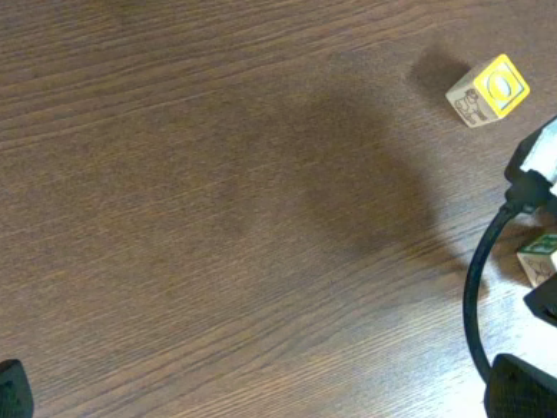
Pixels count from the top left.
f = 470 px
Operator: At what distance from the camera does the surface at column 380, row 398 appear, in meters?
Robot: 0.301 m
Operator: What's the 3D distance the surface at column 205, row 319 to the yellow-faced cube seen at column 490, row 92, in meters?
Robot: 0.224 m
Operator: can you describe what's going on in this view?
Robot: it's a brown wood-grain surface seen from above, mostly empty. a small wooden block with a yellow face sits near the top right, and another block is partly in view at the right edge. a black cable curves down the right side, and dark parts, probably the gripper's, show at the lower corners.
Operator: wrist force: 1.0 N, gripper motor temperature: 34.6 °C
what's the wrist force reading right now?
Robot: the wrist force reads 1.0 N.
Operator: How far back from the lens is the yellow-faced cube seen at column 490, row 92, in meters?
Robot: 0.292 m
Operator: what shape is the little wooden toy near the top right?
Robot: a cube
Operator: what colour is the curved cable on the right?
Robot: the cable is black.
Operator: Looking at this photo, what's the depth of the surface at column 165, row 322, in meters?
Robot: 0.272 m
